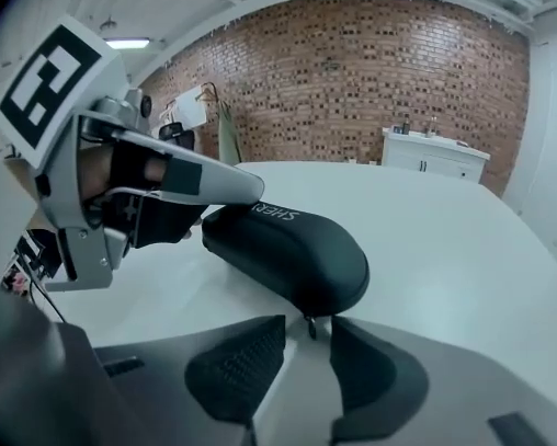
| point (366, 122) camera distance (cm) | 147 |
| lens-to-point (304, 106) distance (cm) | 168 |
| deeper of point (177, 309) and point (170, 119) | point (170, 119) |
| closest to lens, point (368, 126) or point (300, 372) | point (300, 372) |
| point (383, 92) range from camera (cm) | 124 |
